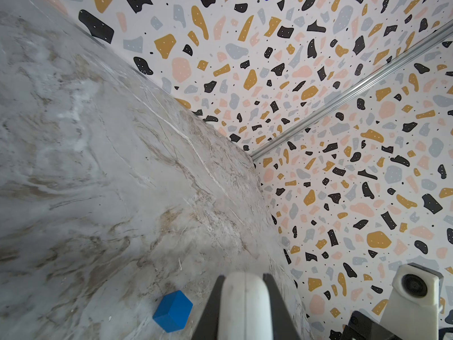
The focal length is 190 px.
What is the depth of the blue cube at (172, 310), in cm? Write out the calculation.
True span ≈ 4.1 cm
Edges: (159, 303), (187, 319)
Span in pixels = √((187 − 159)² + (319 − 303)²) = 32 px
Distance = focal length × true span / span in pixels = 190 × 4.1 / 32 = 24.3 cm
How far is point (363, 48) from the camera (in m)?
0.608
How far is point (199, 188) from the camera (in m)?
0.434
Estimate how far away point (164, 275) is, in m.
0.274
